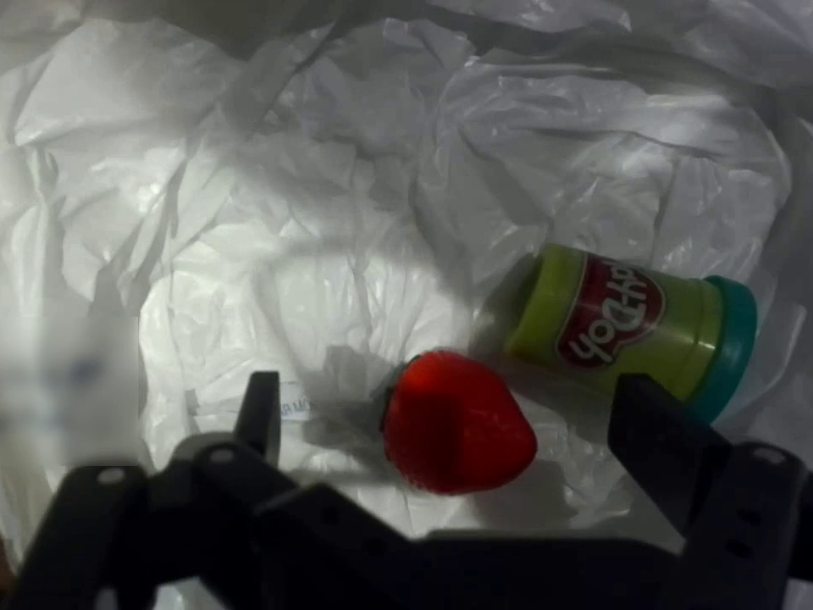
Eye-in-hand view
Q: Report the point-to-point distance between the strawberry at pixel column 456, row 424 and the tub at pixel column 633, row 318. (in cm) Tell me briefly.
A: The strawberry and the tub are 5.7 centimeters apart.
Q: Determine the physical width of the strawberry. (in cm) Answer in a sentence.
A: The span of the strawberry from edge to edge is 4.4 centimeters.
Q: What's the range from the camera to the tub? (in cm) Answer in a sentence.
A: The image puts the tub at a depth of 17.1 centimeters.
